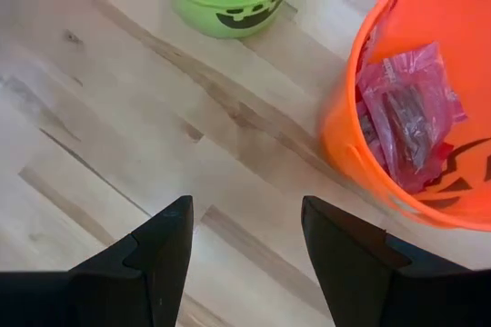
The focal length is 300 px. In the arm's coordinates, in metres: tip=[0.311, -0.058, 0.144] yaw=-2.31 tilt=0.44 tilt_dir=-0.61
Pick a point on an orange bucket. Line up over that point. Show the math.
Orange bucket: pixel (469, 201)
Spot straight below the gripper: (249, 198)
Offset right in the image ≈ 0.140 m
Offset up in the image ≈ 0.001 m
Image right, in the arm's axes = (cos(yaw), sin(yaw)) = (cos(-2.31), sin(-2.31)) = (-0.674, -0.739)
Image up, in the arm's axes = (-sin(yaw), cos(yaw)) = (0.739, -0.674)
Move = offset right * image right + offset up * image up = 0.140 * (-0.674, -0.739) + 0.001 * (0.739, -0.674) = (-0.094, -0.104) m
New position = tip + move = (0.311, -0.058) + (-0.094, -0.104) = (0.217, -0.162) m
Length of the move = sqrt((-0.094)^2 + (-0.104)^2) = 0.140 m
Lined up already (within 0.02 m)? 0.140 >= 0.02, so no
